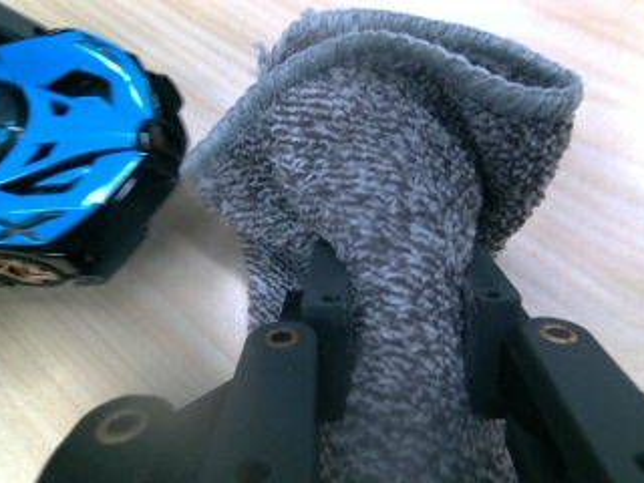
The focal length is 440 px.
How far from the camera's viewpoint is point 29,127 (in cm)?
11.1

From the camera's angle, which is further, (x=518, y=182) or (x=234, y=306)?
(x=234, y=306)

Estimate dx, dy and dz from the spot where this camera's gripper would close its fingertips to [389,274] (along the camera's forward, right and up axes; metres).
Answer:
(-0.037, -0.006, 0.001)

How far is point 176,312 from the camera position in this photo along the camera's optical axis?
12.7 cm

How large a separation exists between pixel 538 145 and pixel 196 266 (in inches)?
3.85

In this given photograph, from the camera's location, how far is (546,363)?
0.194 feet

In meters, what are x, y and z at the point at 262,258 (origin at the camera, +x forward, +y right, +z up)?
(0.094, -0.012, -0.004)

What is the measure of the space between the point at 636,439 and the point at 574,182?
0.346ft

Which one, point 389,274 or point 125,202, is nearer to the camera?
point 389,274

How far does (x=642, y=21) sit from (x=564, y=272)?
113 millimetres

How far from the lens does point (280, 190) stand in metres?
0.084

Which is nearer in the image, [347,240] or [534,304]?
[347,240]

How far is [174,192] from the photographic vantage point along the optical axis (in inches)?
5.67

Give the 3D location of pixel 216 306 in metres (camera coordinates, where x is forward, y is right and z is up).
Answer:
(0.127, -0.030, -0.019)

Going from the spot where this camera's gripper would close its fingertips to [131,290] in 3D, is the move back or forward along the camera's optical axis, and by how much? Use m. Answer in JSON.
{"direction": "forward", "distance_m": 0.020}

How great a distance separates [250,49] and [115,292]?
0.101 metres

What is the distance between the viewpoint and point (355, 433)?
6.9cm

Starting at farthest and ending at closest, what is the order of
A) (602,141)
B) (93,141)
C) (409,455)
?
(602,141) → (93,141) → (409,455)

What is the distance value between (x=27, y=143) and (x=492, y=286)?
11.1cm

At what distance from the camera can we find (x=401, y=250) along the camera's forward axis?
7.5 centimetres

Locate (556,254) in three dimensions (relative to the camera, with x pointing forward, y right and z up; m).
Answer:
(0.122, 0.068, -0.004)

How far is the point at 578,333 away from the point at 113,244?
0.107 metres

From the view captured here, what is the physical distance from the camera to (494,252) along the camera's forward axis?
12.1cm

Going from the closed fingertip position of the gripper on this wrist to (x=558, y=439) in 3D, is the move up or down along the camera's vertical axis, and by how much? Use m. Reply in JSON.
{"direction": "down", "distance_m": 0.018}

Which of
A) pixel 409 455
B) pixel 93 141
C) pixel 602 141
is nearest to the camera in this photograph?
pixel 409 455

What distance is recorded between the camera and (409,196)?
77 mm

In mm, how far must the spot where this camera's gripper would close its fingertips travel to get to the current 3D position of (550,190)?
62
